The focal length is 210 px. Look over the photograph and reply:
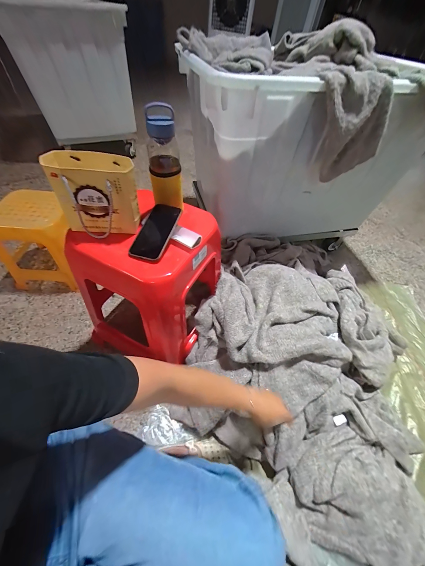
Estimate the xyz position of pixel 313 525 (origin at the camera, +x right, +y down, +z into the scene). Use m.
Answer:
(0.265, 0.636, 0.556)

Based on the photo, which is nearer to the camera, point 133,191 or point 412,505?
point 133,191

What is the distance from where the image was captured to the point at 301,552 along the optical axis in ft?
1.676

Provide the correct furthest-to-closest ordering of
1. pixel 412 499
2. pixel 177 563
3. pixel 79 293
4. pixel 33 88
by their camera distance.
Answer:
pixel 33 88
pixel 79 293
pixel 412 499
pixel 177 563

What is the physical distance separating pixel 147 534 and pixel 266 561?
0.158m

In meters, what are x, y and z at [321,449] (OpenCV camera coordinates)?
(0.304, 0.464, 0.591)

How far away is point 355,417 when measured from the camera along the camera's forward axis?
627 millimetres

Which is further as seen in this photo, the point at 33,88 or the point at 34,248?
the point at 33,88

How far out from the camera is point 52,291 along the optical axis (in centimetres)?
93.9

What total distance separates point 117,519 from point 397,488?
657 millimetres

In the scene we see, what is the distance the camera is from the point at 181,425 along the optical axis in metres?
0.684

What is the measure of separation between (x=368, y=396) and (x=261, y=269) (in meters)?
0.542

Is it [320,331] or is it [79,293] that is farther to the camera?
[79,293]

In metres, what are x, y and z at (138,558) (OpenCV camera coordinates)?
(-0.100, 0.371, 0.285)

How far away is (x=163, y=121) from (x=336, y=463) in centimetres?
94.2

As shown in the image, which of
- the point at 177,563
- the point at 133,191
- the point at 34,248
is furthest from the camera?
the point at 34,248

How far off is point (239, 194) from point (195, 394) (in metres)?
0.706

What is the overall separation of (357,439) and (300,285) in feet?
1.590

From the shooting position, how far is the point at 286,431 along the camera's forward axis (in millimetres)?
585

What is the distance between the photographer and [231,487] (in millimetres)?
339

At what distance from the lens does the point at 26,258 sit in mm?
1011

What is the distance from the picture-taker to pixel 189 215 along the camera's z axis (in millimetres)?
604

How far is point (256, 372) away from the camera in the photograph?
607 millimetres
